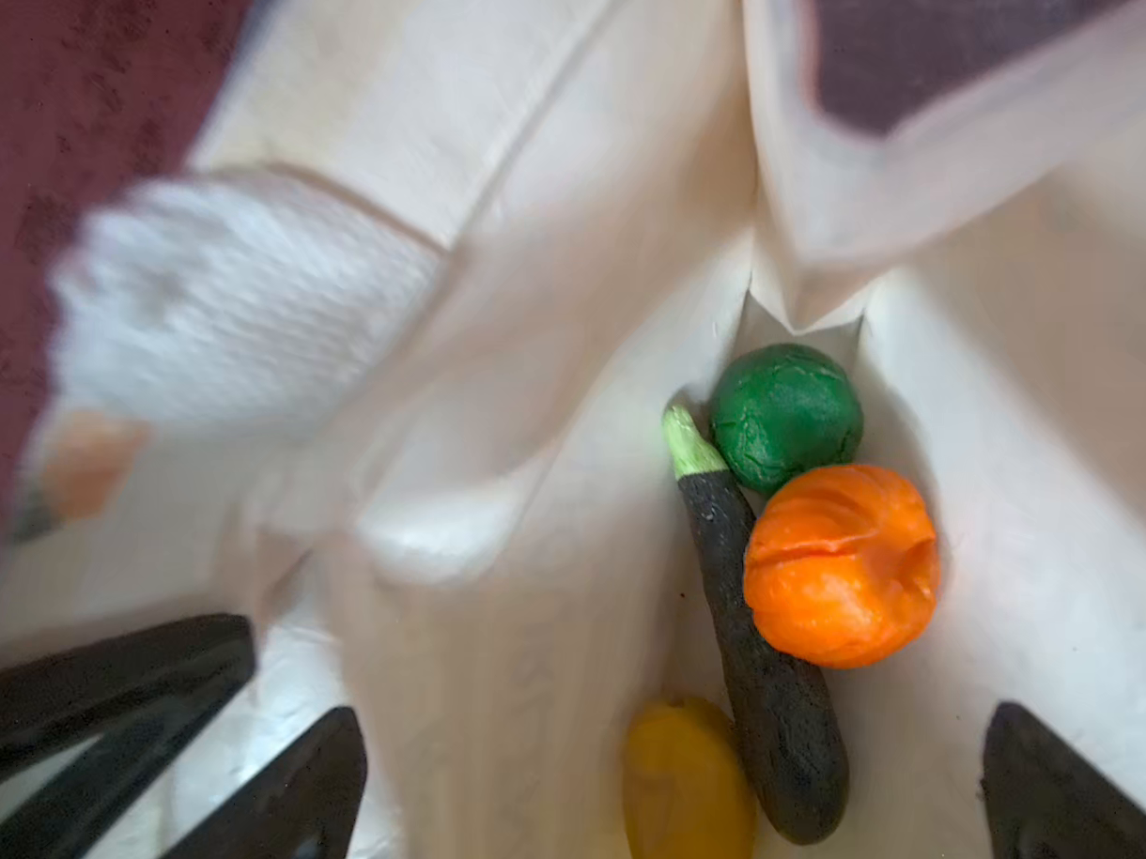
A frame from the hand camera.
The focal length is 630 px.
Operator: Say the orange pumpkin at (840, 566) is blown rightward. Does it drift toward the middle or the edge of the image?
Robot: The edge.
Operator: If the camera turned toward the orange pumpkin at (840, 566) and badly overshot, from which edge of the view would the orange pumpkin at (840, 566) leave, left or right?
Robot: Left.
